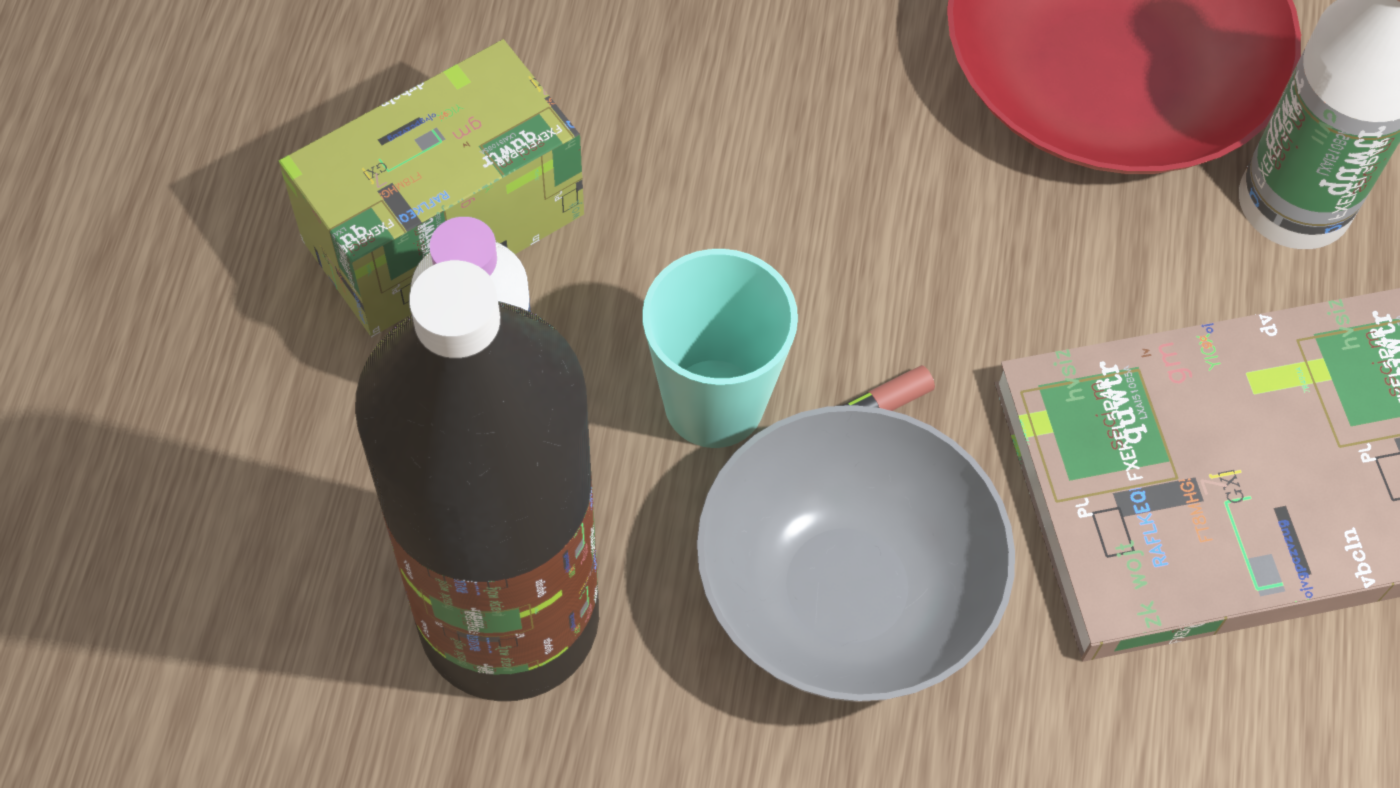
Estimate the camera's range to the cup at pixel x=718, y=339. In metres, please. Format: JSON
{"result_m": 1.013}
Roughly how far is the cup at pixel x=718, y=339 from the box at pixel x=434, y=176 in the actual scene? In metres, please. Format: JSON
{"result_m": 0.164}
Estimate depth: the bowl at pixel x=1129, y=74. In metres, please. Format: JSON
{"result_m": 1.116}
Where along the depth axis is the box at pixel x=434, y=176, counting from the camera? In metres, please. Format: JSON
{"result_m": 0.988}
Depth check: which is nearer the camera, the spot at x=677, y=159 or the spot at x=563, y=627? Format: JSON
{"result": "spot at x=563, y=627"}
The bowl at pixel x=1129, y=74 from the battery at pixel x=897, y=390, distance? In metres, please. Format: JSON
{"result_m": 0.248}
Estimate the camera's range to the spot at x=165, y=440. In metres, please. Format: JSON
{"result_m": 1.005}
Estimate the camera's range to the battery at pixel x=897, y=390. In metres, please. Format: JSON
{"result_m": 1.012}
